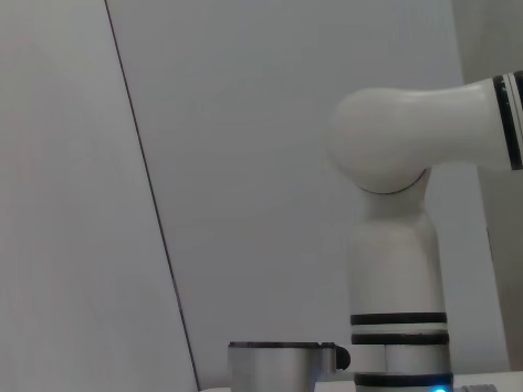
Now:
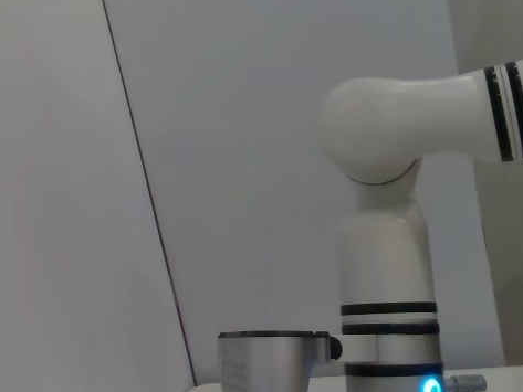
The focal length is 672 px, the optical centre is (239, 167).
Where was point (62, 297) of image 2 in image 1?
[66, 302]
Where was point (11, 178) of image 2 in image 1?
[16, 181]
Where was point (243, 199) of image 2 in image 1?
[248, 203]
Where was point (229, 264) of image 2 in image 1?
[233, 268]
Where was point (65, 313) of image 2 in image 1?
[69, 317]
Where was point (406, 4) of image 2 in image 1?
[412, 7]
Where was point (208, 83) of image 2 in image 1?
[213, 86]
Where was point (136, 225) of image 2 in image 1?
[140, 229]
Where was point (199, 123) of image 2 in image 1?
[204, 126]
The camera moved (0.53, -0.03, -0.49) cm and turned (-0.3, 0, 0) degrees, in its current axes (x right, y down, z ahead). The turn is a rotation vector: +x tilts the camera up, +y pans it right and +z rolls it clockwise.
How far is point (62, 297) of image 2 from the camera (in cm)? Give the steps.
Same point in image 1: (66, 302)
Lens distortion: small
Corrected for the turn = (66, 302) rotated by (0.3, 0, 0) degrees = (66, 298)
Disparity in x = 66 - 62 = 4 px, too small to triangulate
Estimated depth: about 65.3 cm
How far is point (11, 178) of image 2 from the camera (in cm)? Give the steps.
Same point in image 1: (16, 181)
Lens distortion: small
Corrected for the turn = (16, 181) rotated by (0.3, 0, 0) degrees = (16, 177)
Disparity in x = 16 - 11 = 5 px, too small to triangulate
Estimated depth: about 60.8 cm
